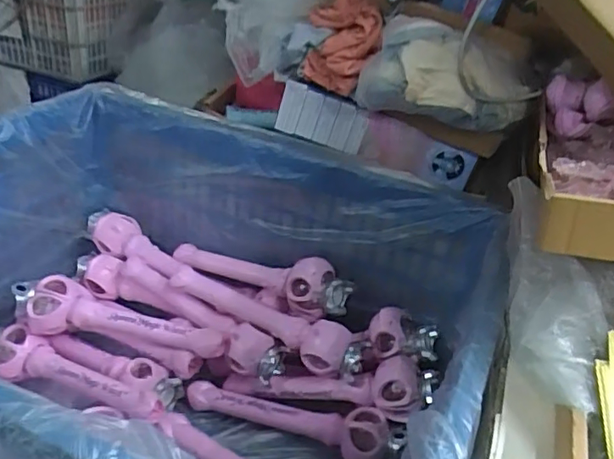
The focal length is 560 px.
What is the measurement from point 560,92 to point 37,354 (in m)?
0.880

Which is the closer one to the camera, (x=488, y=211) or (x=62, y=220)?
(x=488, y=211)

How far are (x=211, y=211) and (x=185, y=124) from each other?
16.2 cm

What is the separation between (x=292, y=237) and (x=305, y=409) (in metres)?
0.288

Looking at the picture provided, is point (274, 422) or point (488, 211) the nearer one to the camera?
point (488, 211)

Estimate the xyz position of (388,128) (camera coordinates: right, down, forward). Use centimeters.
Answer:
(13.1, -16.2, 89.9)

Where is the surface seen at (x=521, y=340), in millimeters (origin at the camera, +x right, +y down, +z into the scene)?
(202, 105, 531)

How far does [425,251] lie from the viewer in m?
0.911

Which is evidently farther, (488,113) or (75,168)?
(75,168)

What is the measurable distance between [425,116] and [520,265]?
1.028 feet

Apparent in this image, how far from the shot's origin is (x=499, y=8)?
79.0 cm

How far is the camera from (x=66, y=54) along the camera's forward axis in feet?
5.603

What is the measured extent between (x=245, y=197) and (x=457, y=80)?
0.401 meters

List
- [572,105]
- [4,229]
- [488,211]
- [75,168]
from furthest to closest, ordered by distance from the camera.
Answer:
[75,168] > [4,229] > [488,211] > [572,105]

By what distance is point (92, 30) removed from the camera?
174.7cm

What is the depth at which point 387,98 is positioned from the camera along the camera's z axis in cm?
79.9

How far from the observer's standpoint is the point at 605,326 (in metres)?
0.526

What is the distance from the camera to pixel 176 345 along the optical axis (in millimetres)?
920

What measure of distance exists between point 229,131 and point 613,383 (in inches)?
26.05

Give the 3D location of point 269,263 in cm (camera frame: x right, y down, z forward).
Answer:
(-6.9, 6.3, 103.7)

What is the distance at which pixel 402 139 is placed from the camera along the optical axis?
913mm

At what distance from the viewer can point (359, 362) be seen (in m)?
0.919

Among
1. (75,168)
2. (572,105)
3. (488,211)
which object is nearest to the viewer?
(572,105)
